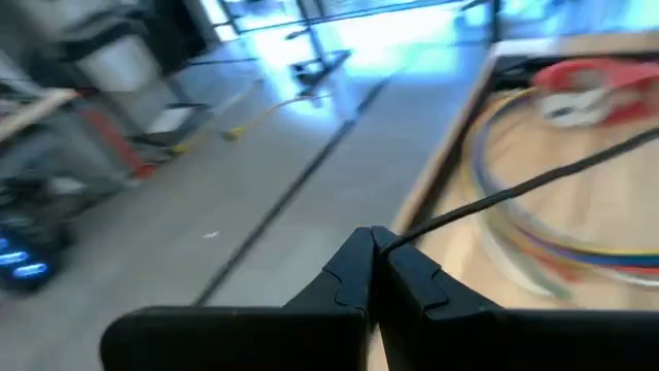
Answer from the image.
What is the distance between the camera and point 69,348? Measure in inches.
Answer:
61.5 in.
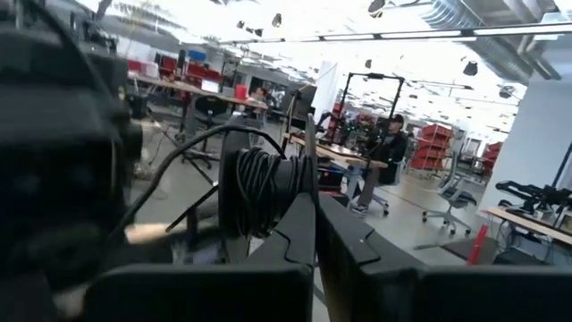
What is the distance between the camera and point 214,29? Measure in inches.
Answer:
204.9 in.
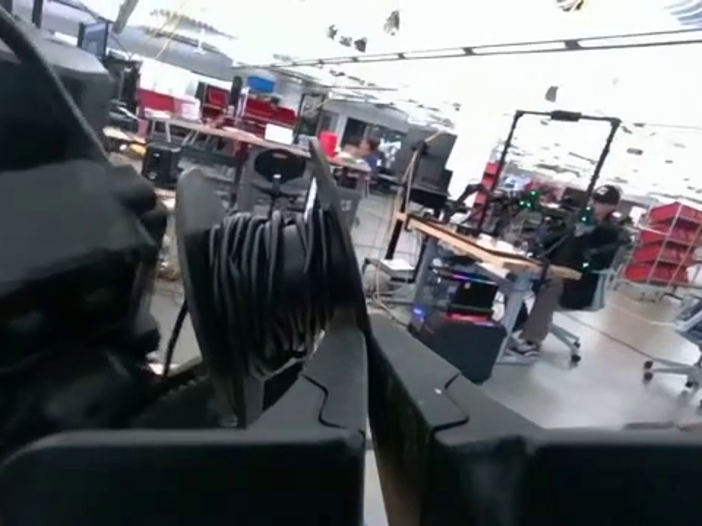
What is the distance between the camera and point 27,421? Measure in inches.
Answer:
5.1 in.
